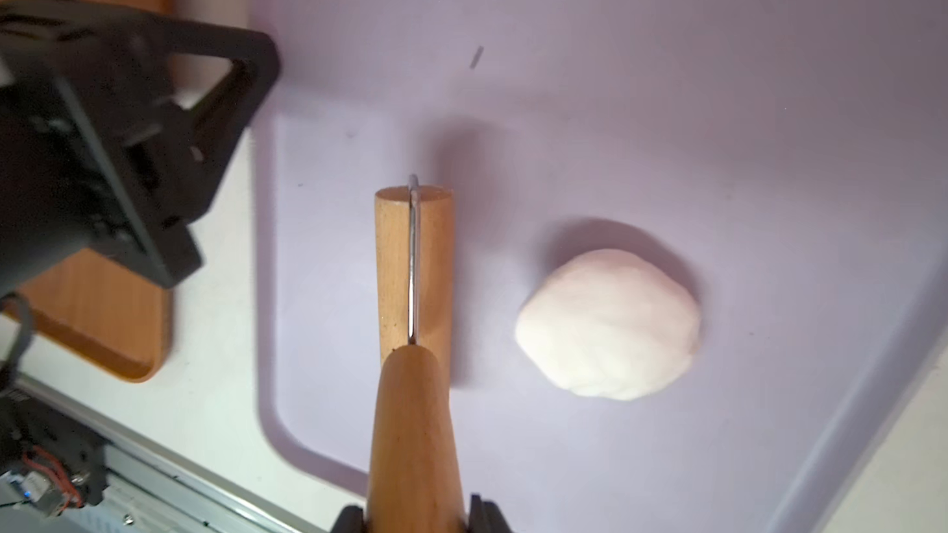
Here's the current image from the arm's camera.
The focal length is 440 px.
(1) Across, is the dough at 609,324 bigger than 3 centimetres? (yes/no)
Solution: yes
(2) Judging from the image, how far is the purple mat at 697,58 from the wooden roller at 414,268?
Solution: Somewhere around 12 centimetres.
(3) Checking: how far is the wooden roller at 414,268 from my camera right now?
Solution: Looks like 15 centimetres.
